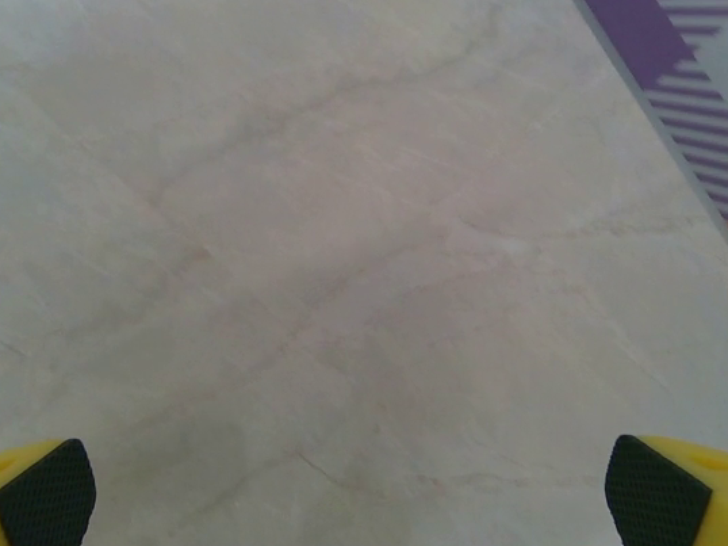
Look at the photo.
**Question:** What's the depth to the spot at x=632, y=520?
[A] 9 cm
[B] 13 cm
**Answer:** A

**Question:** Who's closer to the camera, the spot at x=700, y=427 or the spot at x=654, y=170?
[A] the spot at x=654, y=170
[B] the spot at x=700, y=427
**Answer:** B

**Question:** distance from the spot at x=360, y=541 to the spot at x=654, y=170?
[A] 12 cm
[B] 19 cm
**Answer:** B

**Question:** farther from camera: the spot at x=360, y=541 or the spot at x=504, y=229?
[A] the spot at x=504, y=229
[B] the spot at x=360, y=541
**Answer:** A

**Question:** What's the z-distance of the spot at x=543, y=516 from the camera?
[A] 170 cm
[B] 78 cm
[C] 36 cm
[D] 16 cm
**Answer:** D

**Question:** I'd like the distance from the camera to the spot at x=207, y=193.
[A] 17 cm
[B] 35 cm
**Answer:** A

**Question:** What is the direct line distance between the spot at x=632, y=520 and the spot at x=700, y=427?
[A] 13 cm
[B] 9 cm
**Answer:** A

